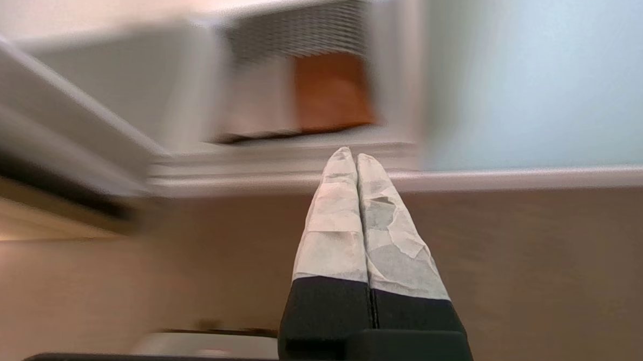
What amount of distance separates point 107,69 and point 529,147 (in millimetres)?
956

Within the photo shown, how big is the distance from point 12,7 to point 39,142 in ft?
0.855

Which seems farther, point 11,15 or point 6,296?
point 6,296

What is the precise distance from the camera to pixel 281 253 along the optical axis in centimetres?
92.5

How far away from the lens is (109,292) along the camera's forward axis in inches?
39.34

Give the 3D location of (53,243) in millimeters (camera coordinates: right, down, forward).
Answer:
(-860, 204, 1107)

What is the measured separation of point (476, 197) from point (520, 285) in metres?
0.223

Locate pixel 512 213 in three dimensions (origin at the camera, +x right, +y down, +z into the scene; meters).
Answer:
(0.462, 0.079, 0.838)

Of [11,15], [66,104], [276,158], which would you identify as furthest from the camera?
[276,158]

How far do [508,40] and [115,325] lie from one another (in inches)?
44.29

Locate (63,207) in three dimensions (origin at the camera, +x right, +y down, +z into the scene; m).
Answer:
(-0.635, 0.067, 0.850)

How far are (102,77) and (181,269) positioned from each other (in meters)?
0.534

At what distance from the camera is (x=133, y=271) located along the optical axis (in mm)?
1007

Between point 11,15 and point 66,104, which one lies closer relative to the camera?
point 11,15

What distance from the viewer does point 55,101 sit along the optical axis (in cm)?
72.6

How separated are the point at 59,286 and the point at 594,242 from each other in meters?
1.452

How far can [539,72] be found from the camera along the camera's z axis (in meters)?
0.497

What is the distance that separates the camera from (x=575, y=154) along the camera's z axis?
70.7cm

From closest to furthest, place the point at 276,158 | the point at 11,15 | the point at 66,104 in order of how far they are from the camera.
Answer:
the point at 11,15 < the point at 66,104 < the point at 276,158

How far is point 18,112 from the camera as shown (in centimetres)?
64.8

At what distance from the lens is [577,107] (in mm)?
564

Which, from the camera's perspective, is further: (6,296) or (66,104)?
(6,296)

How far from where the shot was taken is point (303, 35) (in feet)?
2.932
